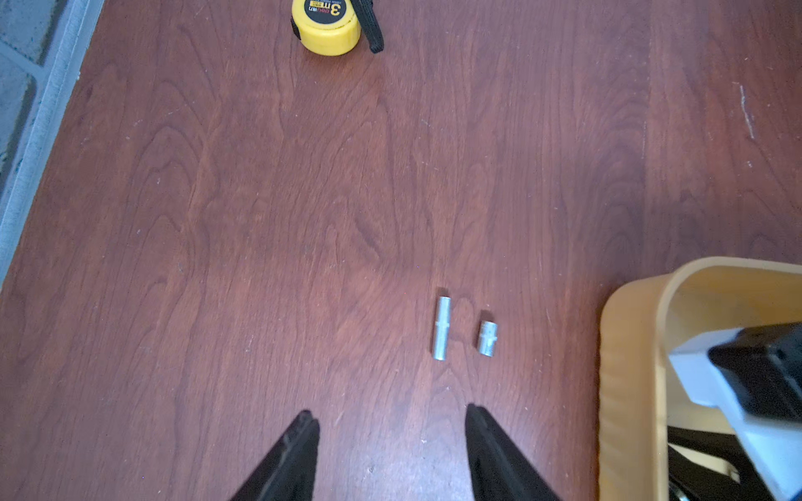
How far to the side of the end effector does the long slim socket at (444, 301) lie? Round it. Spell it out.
four centimetres right
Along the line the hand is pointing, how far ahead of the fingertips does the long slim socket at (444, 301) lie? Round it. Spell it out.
twelve centimetres
